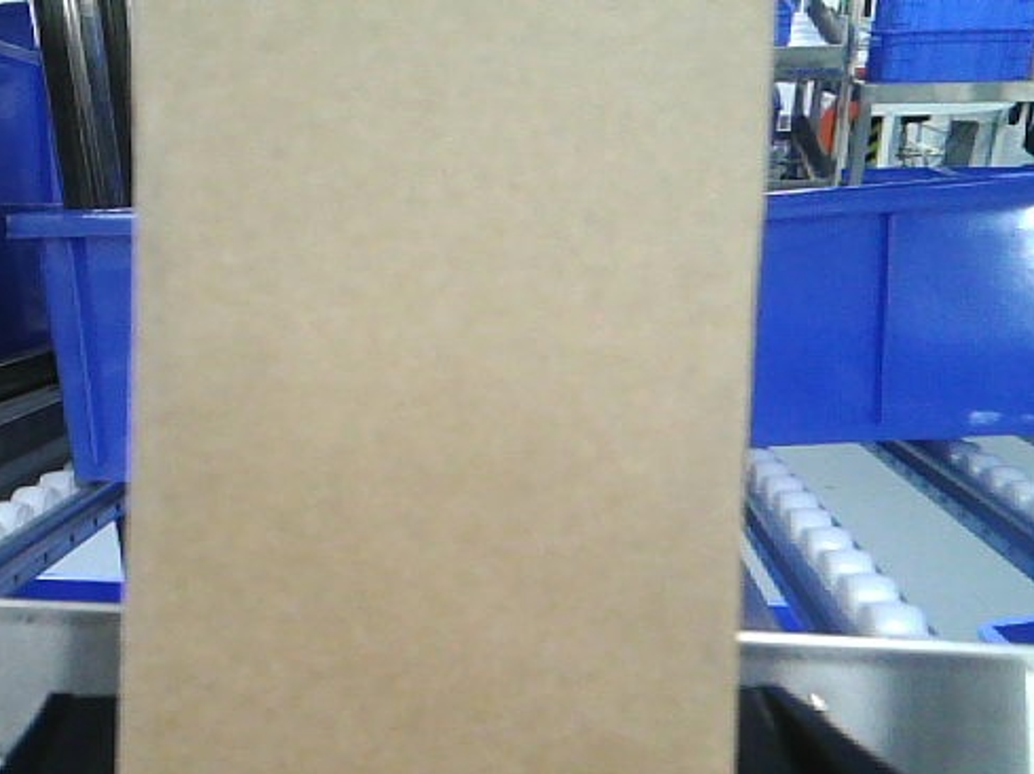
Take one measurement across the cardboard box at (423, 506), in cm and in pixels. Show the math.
Real span ≈ 4.8 cm
Opposite edges: (129, 501), (740, 512)
Span in the image = √((740 - 129)² + (512 - 501)²) = 611 px
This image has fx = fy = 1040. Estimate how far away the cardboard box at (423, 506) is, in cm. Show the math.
Depth = focal length × real span / span in the image = 1040 × 4.8 / 611 = 8.2 cm
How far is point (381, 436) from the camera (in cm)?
8.0
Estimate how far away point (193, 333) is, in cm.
8.1
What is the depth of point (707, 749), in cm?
8.1
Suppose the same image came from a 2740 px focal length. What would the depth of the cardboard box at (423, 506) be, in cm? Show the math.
Depth = focal length × real span / span in the image = 2740 × 4.8 / 611 = 21.5 cm
